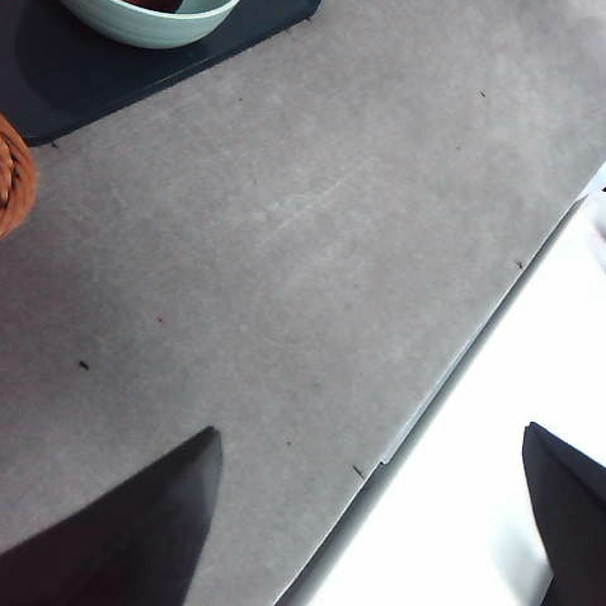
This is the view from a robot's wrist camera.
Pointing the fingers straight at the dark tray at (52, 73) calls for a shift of 17.9 centimeters to the left and 7.8 centimeters up.
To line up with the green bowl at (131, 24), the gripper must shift left.
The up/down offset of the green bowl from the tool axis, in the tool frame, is 10.1 centimeters up.
